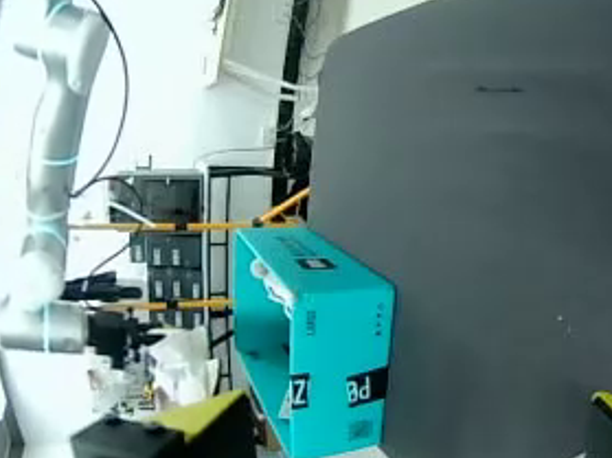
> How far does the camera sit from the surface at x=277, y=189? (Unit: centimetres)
Looks like 353 centimeters.
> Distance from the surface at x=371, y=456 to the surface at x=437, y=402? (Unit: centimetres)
Just about 212 centimeters.
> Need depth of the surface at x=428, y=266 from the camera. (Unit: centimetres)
About 58 centimeters from the camera.
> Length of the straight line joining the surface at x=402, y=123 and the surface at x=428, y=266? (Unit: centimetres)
It's about 21 centimeters.
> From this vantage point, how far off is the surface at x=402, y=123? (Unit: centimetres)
About 64 centimeters from the camera.
